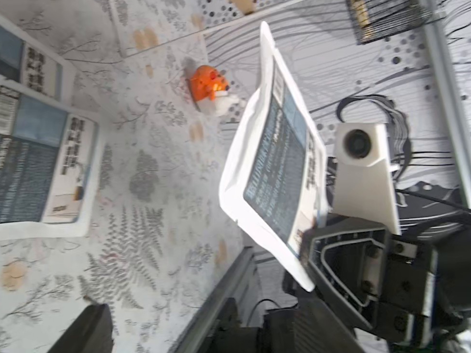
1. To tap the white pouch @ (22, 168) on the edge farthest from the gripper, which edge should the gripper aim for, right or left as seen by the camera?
left
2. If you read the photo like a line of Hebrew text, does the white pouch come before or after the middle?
after
